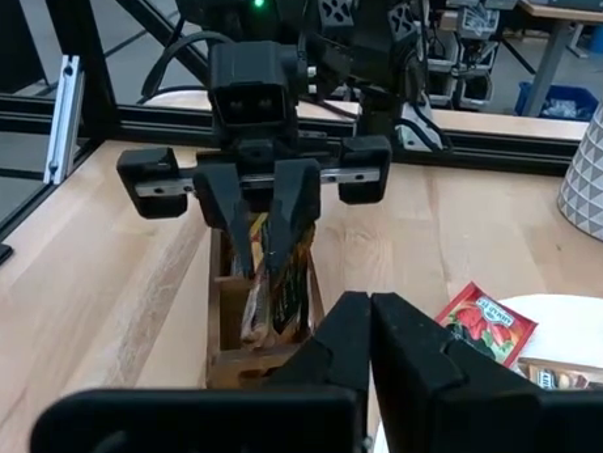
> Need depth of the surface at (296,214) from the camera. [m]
0.269 m
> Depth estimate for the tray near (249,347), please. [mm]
243 mm
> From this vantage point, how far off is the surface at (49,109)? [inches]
24.0 in
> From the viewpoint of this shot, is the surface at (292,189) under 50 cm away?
yes
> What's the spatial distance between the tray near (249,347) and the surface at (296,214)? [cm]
8.6 cm
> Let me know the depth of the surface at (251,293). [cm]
25.4 cm
